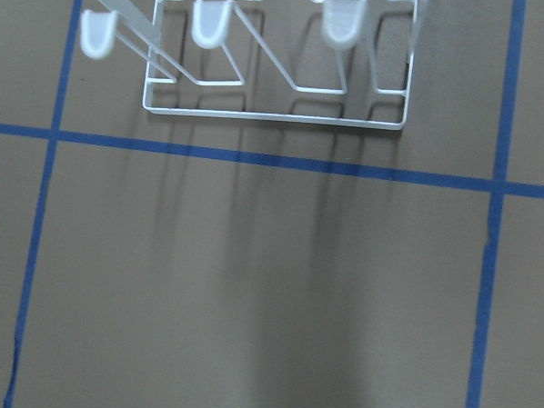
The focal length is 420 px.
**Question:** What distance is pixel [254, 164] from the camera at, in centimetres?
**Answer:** 36.6 cm.

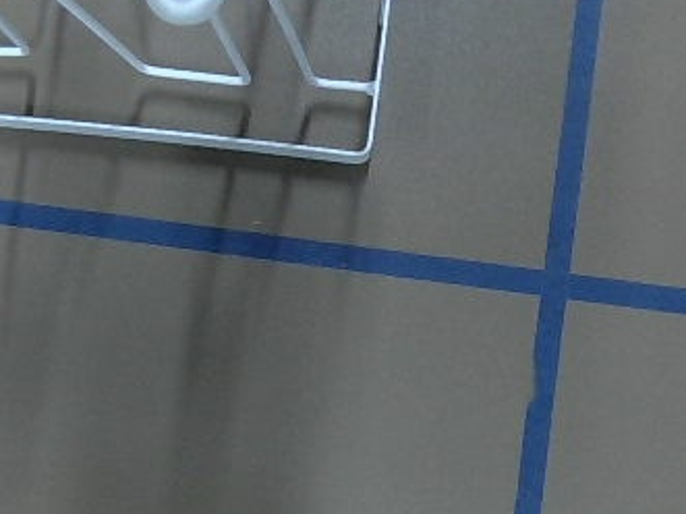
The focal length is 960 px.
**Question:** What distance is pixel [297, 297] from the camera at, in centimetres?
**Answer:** 37.0 cm.

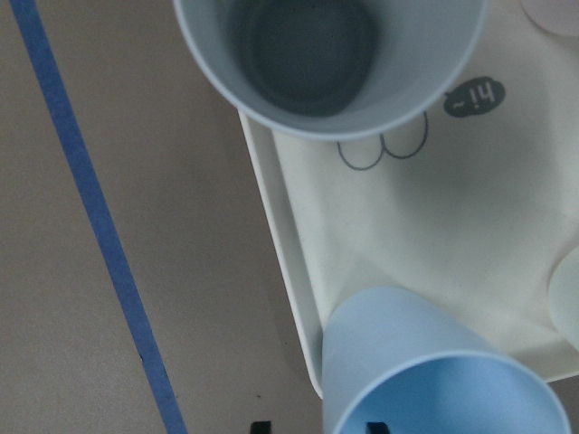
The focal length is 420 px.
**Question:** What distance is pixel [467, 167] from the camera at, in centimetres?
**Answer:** 19.4 cm.

